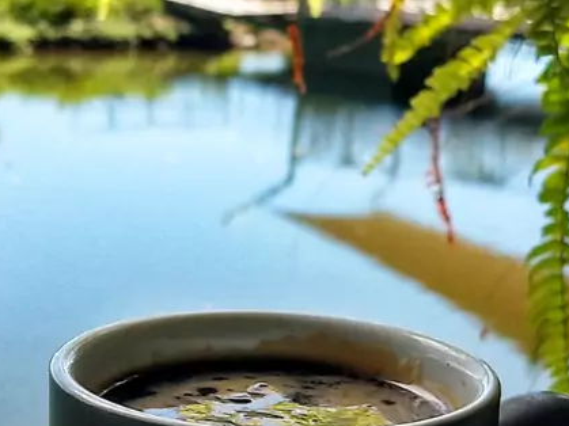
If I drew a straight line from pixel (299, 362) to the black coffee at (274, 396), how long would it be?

0.7 inches

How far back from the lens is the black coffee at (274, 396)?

11.9 inches

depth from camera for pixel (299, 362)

12.6 inches

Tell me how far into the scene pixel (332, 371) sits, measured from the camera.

12.5 inches

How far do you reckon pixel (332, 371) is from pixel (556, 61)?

3.0 inches

